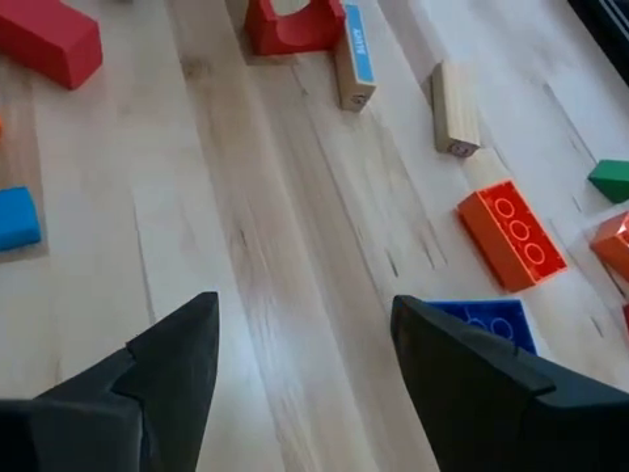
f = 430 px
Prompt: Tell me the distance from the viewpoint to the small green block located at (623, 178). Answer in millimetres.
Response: The depth is 305 mm.

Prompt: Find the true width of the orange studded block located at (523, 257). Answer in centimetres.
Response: My estimate is 3.9 cm.

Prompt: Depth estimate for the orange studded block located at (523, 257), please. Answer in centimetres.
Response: Looks like 25.0 cm.

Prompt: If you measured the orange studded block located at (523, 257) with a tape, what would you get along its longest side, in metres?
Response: It measures roughly 0.064 m.

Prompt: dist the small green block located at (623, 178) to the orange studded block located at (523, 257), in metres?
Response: Estimated: 0.132 m.

